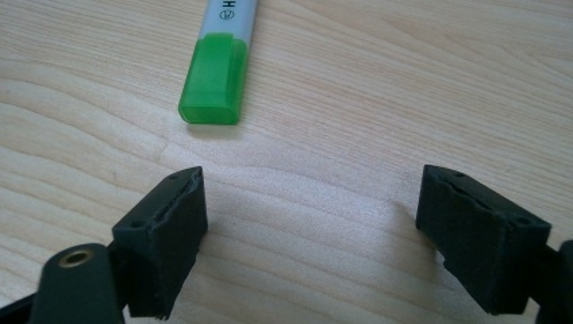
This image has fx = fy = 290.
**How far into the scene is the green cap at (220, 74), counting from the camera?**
Roughly 0.122 m

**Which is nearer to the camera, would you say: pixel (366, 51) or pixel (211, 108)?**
Pixel (211, 108)

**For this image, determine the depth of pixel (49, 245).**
Roughly 0.103 m

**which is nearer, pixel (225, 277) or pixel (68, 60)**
Pixel (225, 277)

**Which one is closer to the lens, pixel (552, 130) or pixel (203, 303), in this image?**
Pixel (203, 303)

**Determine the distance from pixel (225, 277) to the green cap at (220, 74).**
Roughly 0.079 m

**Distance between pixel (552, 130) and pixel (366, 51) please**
Roughly 0.090 m

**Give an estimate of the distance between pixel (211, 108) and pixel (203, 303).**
Roughly 0.071 m

